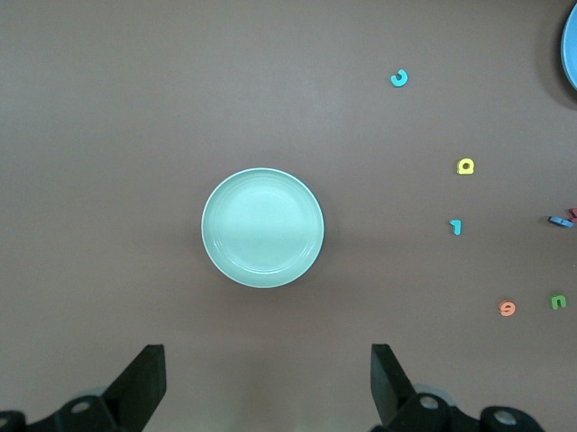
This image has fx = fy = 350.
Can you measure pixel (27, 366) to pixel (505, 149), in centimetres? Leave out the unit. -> 91.8
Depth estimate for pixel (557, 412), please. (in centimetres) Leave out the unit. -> 64.2
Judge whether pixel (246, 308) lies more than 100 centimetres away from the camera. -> No
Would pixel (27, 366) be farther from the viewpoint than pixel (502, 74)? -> Yes
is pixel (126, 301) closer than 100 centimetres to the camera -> Yes
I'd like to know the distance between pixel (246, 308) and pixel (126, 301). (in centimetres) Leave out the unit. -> 21.2
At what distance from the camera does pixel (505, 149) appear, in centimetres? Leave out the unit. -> 56.0
